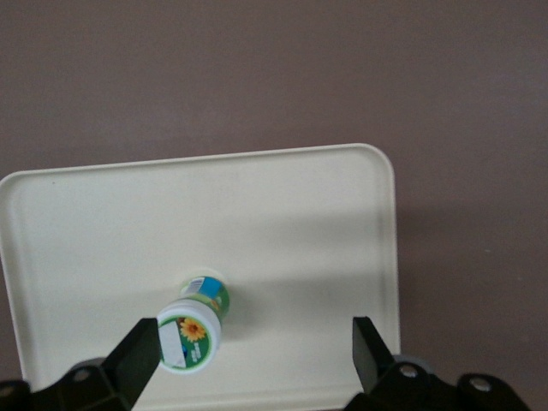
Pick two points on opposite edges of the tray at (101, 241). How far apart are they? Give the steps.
Physical span ≈ 39.1 cm
Opposite edges: (10, 304), (396, 271)
Span in the image = √((396 - 10)² + (304 - 271)²) = 387 px
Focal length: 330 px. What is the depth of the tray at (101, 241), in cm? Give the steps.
Distance from the camera = focal length · physical span / span in the image = 330 · 39.1 / 387 = 33.3 cm
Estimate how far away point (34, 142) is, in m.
0.317
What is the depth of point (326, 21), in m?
0.308
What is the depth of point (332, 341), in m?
0.340
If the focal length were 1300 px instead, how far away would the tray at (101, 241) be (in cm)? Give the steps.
Distance from the camera = focal length · physical span / span in the image = 1300 · 39.1 / 387 = 131.3 cm
